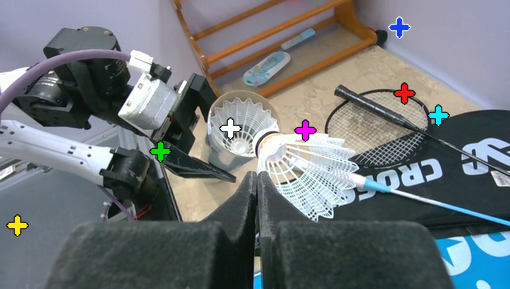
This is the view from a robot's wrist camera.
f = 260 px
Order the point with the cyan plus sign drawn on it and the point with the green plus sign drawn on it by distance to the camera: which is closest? the point with the green plus sign drawn on it
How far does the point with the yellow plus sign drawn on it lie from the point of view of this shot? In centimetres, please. roughly 63.9 centimetres
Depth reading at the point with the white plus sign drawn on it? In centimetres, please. roughly 24.9 centimetres
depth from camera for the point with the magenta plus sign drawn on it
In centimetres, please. roughly 64.3 centimetres
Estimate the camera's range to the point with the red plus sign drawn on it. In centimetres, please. roughly 61.6 centimetres
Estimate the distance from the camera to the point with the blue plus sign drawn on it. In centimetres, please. roughly 70.1 centimetres
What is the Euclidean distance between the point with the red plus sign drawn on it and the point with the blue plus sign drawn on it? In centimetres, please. roughly 21.8 centimetres
